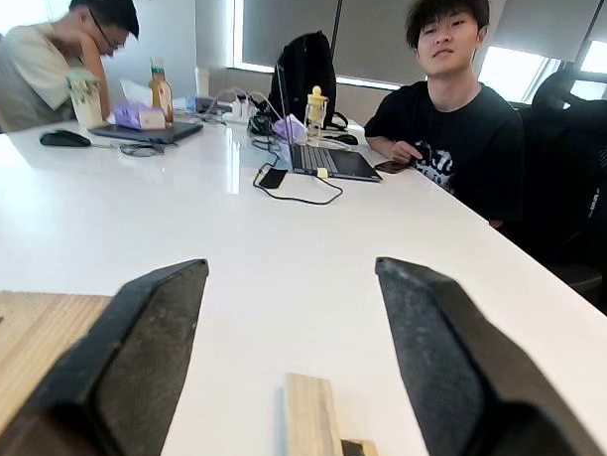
Prompt: distance from camera to the spot at (425, 328)? Tell me briefly.
Response: It's roughly 6.8 cm from the lens.

Prompt: Estimate depth: the spot at (543, 111). Tell me briefly.
Response: The depth is 91.3 cm.

Prompt: What depth would a depth sensor at the camera report for the spot at (301, 434)? Tell me briefly.
Response: Roughly 16.9 cm.

Prompt: Which of the spot at (16, 77) and the spot at (300, 178) is the camera farther from? Tell me briefly.
Response: The spot at (16, 77) is further.

Prompt: From where this photo was taken, how far away is the spot at (393, 182)? Tell me briefly.
Response: About 80.5 cm from the camera.

